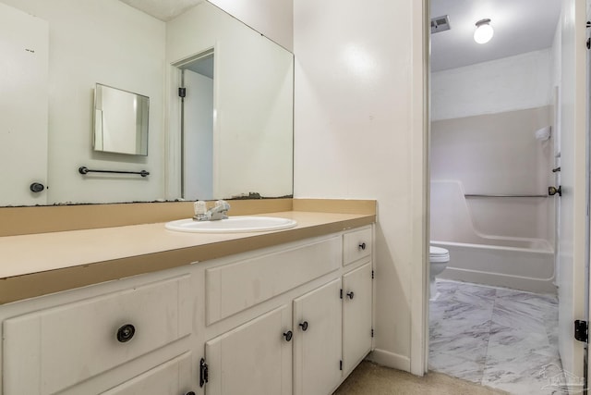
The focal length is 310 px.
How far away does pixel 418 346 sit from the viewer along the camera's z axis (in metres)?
1.49

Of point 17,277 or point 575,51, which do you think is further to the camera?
point 575,51

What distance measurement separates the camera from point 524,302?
2.41m

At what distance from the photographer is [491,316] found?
215 centimetres

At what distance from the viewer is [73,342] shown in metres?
0.50

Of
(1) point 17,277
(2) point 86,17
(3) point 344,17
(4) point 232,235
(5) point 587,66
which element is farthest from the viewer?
(3) point 344,17

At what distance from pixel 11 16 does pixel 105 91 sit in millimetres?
287

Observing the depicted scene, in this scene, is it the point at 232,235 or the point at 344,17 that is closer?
the point at 232,235

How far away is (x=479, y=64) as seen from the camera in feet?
11.0

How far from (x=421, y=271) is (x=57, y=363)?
141cm

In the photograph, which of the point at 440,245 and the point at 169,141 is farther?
the point at 440,245

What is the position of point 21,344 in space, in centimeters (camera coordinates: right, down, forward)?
(-40, 21, 45)

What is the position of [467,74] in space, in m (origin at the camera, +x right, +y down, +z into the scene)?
(1.89, -1.35, 3.40)

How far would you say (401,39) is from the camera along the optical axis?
154 cm

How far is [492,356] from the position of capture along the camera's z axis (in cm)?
164

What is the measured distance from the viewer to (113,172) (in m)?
1.11

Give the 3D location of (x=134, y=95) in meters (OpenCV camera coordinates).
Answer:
(-0.61, -0.39, 1.17)

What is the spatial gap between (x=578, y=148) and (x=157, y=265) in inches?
62.3

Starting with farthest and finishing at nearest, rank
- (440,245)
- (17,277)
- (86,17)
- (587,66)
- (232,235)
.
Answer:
(440,245) > (587,66) > (86,17) > (232,235) > (17,277)

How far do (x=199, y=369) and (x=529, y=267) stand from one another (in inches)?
119

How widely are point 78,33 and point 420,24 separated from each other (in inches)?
56.2

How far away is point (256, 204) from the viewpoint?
1669 mm

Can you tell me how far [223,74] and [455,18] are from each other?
2.02m
